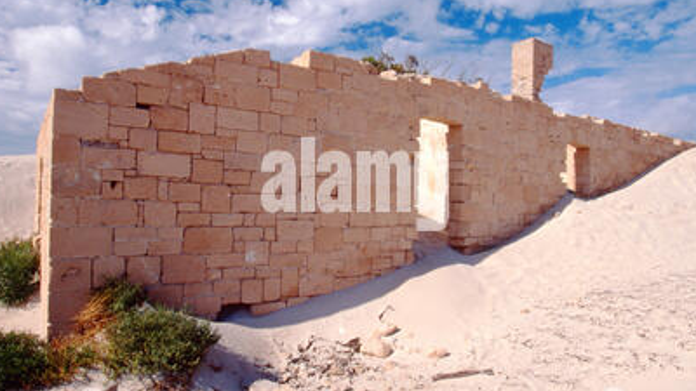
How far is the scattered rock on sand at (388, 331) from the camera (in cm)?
648.4
